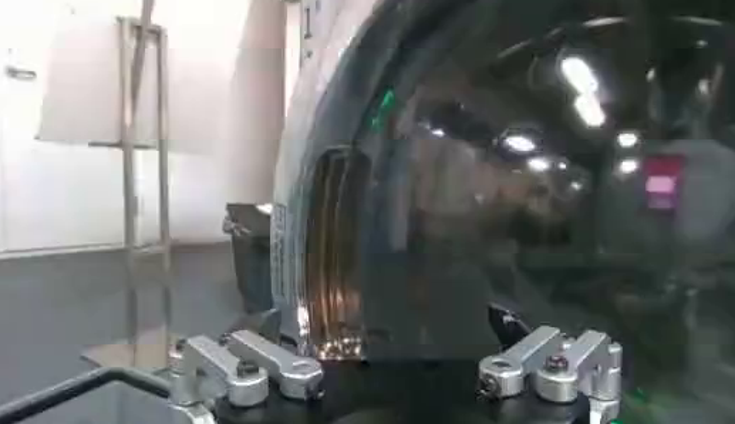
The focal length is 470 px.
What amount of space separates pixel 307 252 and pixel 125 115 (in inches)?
46.56

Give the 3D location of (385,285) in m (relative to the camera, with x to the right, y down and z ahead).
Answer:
(0.017, 0.068, 0.440)

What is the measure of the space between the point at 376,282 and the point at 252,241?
4.792ft

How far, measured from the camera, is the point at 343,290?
1.424 ft

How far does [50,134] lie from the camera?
1.251m

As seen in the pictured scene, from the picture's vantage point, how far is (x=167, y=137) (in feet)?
4.837

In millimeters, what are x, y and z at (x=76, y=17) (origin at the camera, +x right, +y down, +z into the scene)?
(-761, -505, 1208)

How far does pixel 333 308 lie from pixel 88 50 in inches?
47.55

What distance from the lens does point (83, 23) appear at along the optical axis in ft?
4.017

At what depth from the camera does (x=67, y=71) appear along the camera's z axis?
1232 mm

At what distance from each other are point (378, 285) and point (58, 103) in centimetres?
121.1

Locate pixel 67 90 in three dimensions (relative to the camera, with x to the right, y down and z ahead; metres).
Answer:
(-0.804, -0.325, 1.244)

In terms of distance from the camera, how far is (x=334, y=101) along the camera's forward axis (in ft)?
1.234

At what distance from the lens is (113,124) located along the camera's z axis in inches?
53.03

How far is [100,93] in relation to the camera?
4.267ft

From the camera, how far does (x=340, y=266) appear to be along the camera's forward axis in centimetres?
43.1
